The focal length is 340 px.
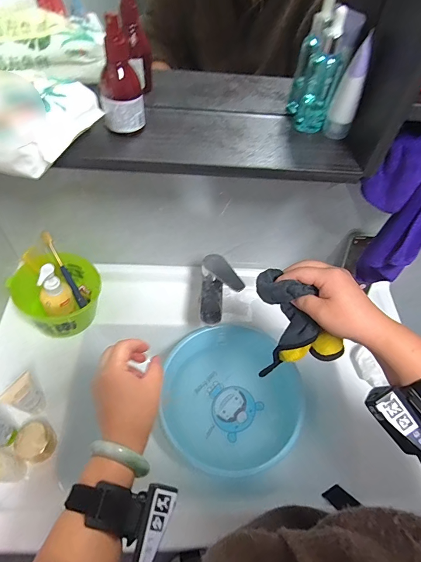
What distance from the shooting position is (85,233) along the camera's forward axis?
681 millimetres

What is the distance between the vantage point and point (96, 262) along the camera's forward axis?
709 millimetres

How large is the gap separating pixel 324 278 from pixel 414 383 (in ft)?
0.454

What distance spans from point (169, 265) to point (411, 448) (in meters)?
0.513

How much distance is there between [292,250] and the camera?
733 mm

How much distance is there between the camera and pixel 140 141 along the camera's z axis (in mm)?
400

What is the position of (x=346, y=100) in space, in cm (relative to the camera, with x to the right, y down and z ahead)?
(15.4, -20.5, 39.2)

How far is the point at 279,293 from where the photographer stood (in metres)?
0.402

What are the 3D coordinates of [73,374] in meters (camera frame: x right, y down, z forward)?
(-0.249, 0.171, 0.628)

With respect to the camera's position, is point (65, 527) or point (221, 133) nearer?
point (65, 527)

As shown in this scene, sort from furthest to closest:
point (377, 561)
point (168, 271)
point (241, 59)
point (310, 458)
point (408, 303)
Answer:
point (408, 303), point (241, 59), point (168, 271), point (310, 458), point (377, 561)

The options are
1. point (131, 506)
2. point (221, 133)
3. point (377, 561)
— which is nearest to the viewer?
point (377, 561)

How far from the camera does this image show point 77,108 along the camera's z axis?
35.7 cm

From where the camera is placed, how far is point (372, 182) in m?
0.430

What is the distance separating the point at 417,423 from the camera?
13.41 inches

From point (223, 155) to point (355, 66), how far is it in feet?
0.539

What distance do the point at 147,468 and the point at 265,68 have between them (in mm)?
856

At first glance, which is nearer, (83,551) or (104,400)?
(83,551)

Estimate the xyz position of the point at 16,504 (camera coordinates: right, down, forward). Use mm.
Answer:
(-279, 322, 495)

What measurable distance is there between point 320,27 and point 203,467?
64.7 cm

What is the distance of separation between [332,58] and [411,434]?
0.407m

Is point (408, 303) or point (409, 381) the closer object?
point (409, 381)

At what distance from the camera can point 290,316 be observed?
426mm
